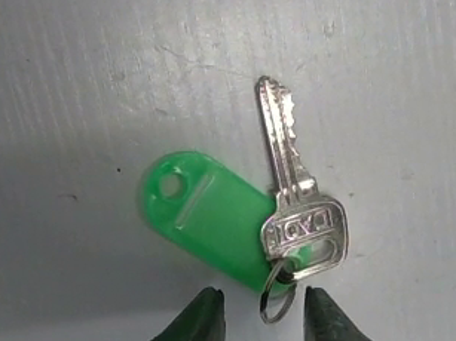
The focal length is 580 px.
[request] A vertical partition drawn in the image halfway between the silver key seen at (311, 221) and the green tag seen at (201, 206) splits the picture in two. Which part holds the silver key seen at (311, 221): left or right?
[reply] Right.
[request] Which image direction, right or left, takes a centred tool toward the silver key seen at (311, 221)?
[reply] Right.
